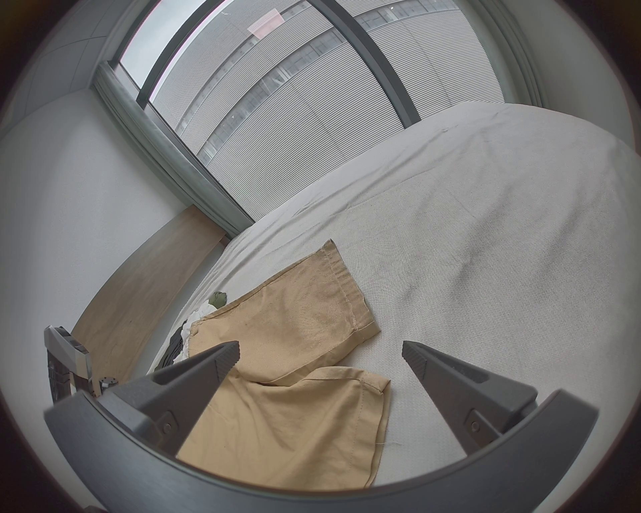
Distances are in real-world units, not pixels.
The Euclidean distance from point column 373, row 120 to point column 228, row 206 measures 117.6 cm.
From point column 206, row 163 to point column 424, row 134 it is 145.2 cm.
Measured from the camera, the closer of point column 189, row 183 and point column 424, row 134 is point column 424, row 134.
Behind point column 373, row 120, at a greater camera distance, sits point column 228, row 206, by 38.8 cm.
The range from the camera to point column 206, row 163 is 110.8 cm.
